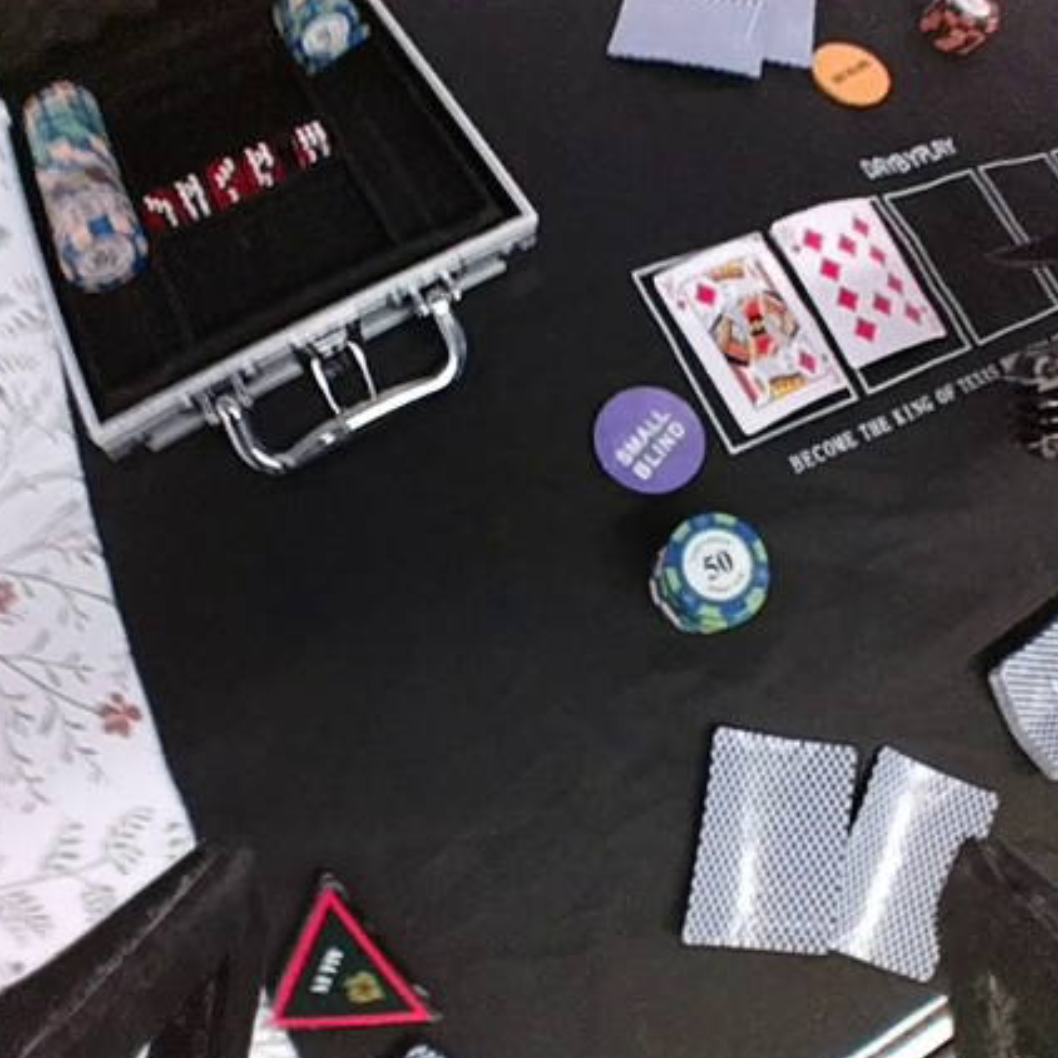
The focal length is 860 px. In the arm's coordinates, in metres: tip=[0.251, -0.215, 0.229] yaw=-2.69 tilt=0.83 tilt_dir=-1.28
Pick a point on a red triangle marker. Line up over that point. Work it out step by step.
Red triangle marker: at (342, 986)
Where the gripper would land: (503, 815)
Error right in the image ≈ -0.058 m
Error up in the image ≈ -0.067 m
Image right, in the arm's axes = (cos(yaw), sin(yaw)) = (cos(-2.69), sin(-2.69)) = (-0.900, -0.436)
Image up, in the arm's axes = (-sin(yaw), cos(yaw)) = (0.436, -0.900)
Move = error right × image right + error up × image up = -0.058 × (-0.900, -0.436) + (-0.067) × (0.436, -0.900) = (0.023, 0.086) m
New position = tip + move = (0.251, -0.215) + (0.023, 0.086) = (0.274, -0.129) m
Length of the move = √(0.023² + 0.086²) = 0.089 m
Lined up before moving (within 0.02 m)? 0.089 ≥ 0.02, so no
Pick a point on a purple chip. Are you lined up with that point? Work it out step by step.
Purple chip: at (648, 429)
Where the gripper would land: (503, 815)
Error right in the image ≈ 0.056 m
Error up in the image ≈ 0.156 m
Image right, in the arm's axes = (cos(yaw), sin(yaw)) = (cos(-2.69), sin(-2.69)) = (-0.900, -0.436)
Image up, in the arm's axes = (-sin(yaw), cos(yaw)) = (0.436, -0.900)
Move = error right × image right + error up × image up = 0.056 × (-0.900, -0.436) + 0.156 × (0.436, -0.900) = (0.018, -0.165) m
New position = tip + move = (0.251, -0.215) + (0.018, -0.165) = (0.269, -0.380) m
Length of the move = √(0.018² + (-0.165)²) = 0.166 m
Lined up (within 0.02 m)? 0.166 ≥ 0.02, so no
